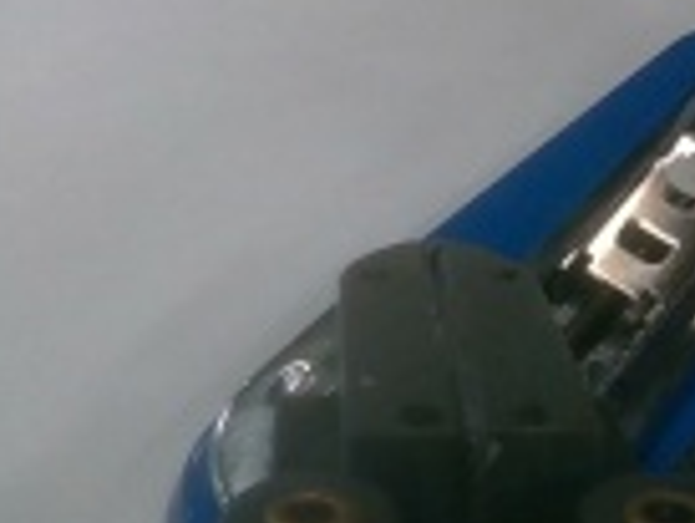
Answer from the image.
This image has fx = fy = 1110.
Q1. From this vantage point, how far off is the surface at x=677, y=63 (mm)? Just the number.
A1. 183

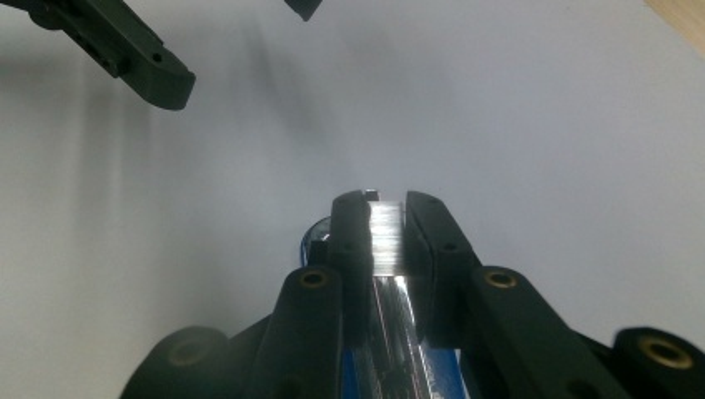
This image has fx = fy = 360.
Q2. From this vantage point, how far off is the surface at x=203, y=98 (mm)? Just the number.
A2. 229

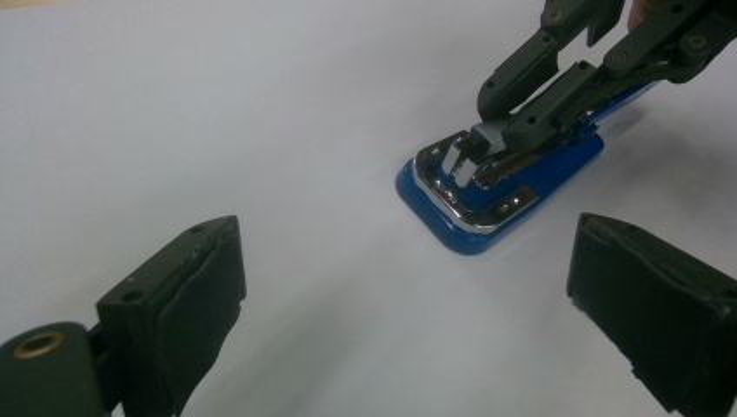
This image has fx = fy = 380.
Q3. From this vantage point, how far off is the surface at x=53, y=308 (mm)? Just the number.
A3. 133

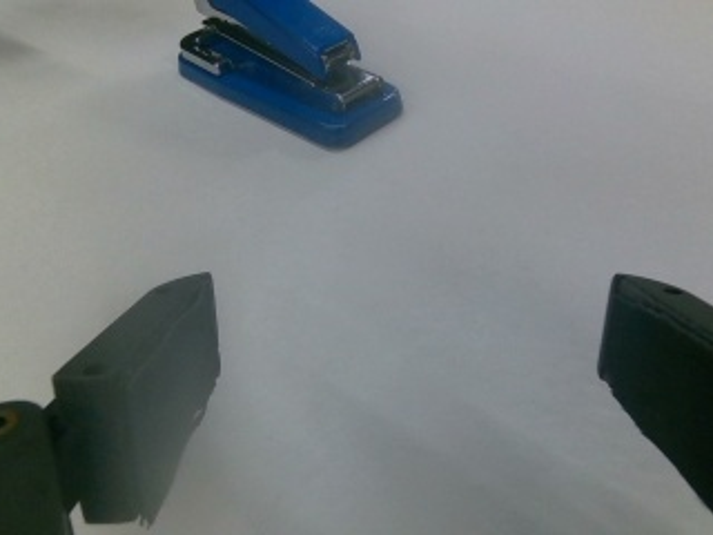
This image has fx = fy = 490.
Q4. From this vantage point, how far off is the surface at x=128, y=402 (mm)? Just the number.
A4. 62

